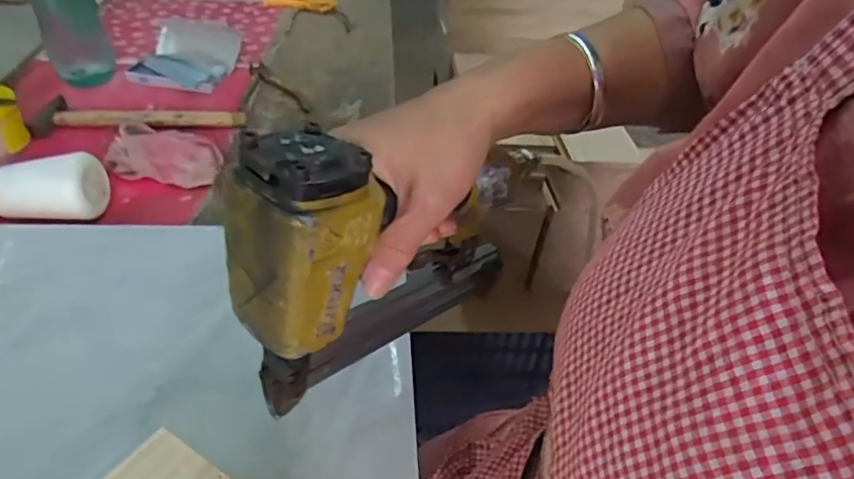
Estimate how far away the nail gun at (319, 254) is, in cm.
34.4
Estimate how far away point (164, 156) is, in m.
0.633
